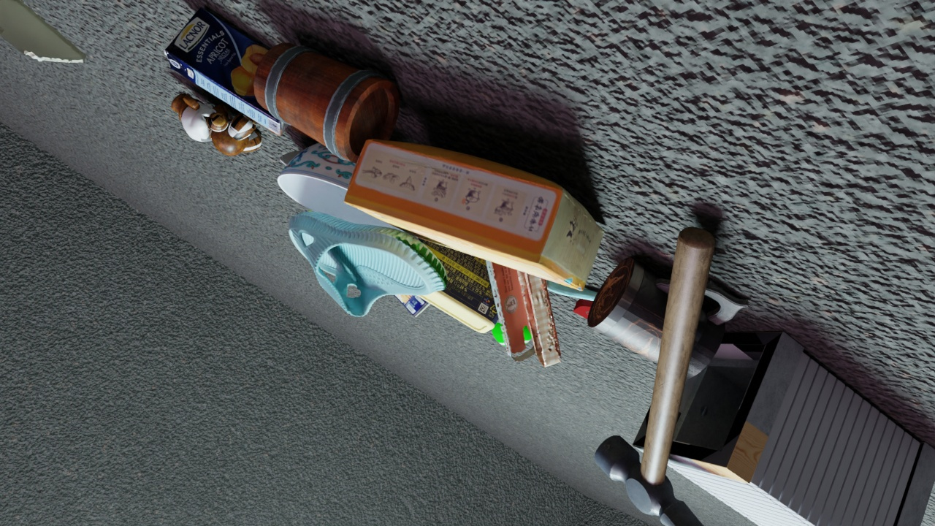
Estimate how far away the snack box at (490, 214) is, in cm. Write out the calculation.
Edges: (354, 168), (598, 248)
Real size: about 23.6 cm
Size in the image = sqrt((598 - 354)^2 + (248 - 168)^2) = 257 px
Focal length: about 670 px
Depth = focal length * real size / size in the image = 670 * 23.6 / 257 = 61.5 cm
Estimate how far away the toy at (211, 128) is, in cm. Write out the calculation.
Edges: (170, 104), (260, 146)
Real size: about 13.3 cm
Size in the image = sqrt((260 - 170)^2 + (146 - 104)^2) = 99 px
Depth = focal length * real size / size in the image = 670 * 13.3 / 99 = 90.0 cm
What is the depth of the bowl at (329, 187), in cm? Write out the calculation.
Edges: (285, 164), (392, 227)
Real size: about 13.4 cm
Size in the image = sqrt((392 - 285)^2 + (227 - 164)^2) = 124 px
Depth = focal length * real size / size in the image = 670 * 13.4 / 124 = 72.4 cm
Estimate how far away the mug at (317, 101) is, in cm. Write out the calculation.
Edges: (254, 78), (393, 128)
Real size: about 13.9 cm
Size in the image = sqrt((393 - 254)^2 + (128 - 78)^2) = 148 px
Depth = focal length * real size / size in the image = 670 * 13.9 / 148 = 62.9 cm
